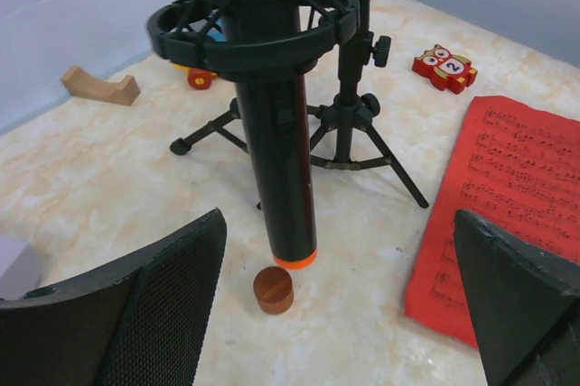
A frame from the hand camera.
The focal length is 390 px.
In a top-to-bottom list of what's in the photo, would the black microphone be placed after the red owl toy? yes
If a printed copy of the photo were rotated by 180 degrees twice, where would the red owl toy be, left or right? right
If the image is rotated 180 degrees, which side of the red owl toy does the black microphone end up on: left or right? right
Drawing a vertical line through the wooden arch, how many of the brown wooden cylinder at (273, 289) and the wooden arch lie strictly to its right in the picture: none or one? one
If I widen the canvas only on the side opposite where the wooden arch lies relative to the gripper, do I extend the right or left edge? right
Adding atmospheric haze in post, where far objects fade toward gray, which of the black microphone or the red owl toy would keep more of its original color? the black microphone
